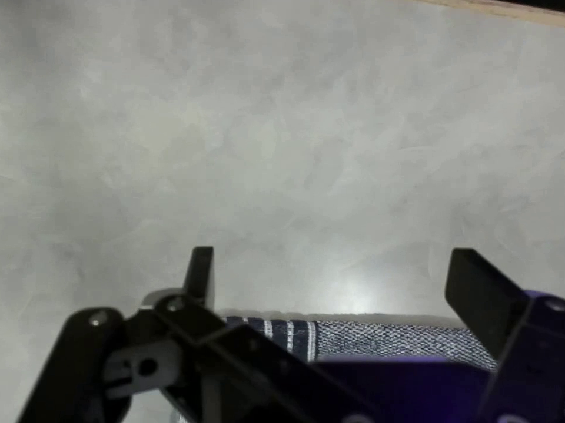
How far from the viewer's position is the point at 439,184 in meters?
0.370

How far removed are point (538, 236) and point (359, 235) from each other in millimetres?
158

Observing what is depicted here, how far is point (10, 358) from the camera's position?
361mm

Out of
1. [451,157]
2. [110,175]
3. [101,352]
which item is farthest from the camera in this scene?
[451,157]

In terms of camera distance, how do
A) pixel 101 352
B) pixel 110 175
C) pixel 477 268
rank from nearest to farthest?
pixel 101 352
pixel 477 268
pixel 110 175

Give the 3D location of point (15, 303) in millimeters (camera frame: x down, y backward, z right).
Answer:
(78, -351, -225)

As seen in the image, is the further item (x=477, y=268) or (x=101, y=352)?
(x=477, y=268)

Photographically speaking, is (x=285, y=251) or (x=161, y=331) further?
(x=285, y=251)

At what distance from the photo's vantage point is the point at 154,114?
0.331m

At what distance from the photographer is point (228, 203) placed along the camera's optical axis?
1.158 ft

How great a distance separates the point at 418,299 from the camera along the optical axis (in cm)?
39.2

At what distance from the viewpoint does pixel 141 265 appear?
356 mm

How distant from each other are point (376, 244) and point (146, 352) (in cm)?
29.1

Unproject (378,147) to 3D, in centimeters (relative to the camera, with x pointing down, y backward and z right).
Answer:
(-5.2, -35.8, 7.8)

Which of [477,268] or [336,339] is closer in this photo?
[477,268]

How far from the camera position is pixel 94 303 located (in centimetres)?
35.8

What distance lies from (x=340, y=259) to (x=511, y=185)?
157 mm

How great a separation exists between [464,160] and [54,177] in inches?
13.12

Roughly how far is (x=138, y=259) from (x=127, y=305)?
0.140 ft

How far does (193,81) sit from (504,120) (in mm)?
252

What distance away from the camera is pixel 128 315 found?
1.193 ft

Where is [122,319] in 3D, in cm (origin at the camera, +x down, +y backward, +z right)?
(2.8, -10.8, -4.1)

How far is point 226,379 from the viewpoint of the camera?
3.51 inches
